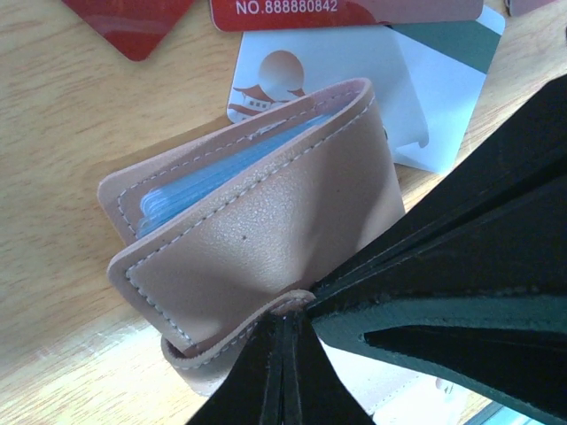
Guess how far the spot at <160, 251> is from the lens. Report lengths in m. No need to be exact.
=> The spot at <160, 251> sits about 0.07 metres away.
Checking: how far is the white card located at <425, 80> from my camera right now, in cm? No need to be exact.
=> It's about 10 centimetres away.
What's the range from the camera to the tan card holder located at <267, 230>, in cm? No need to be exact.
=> Around 8 centimetres.
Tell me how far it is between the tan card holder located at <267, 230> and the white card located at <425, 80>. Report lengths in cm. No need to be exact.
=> That's roughly 6 centimetres.
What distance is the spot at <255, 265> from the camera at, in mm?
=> Roughly 81 millimetres from the viewpoint.
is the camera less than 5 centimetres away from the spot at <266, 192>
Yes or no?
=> no
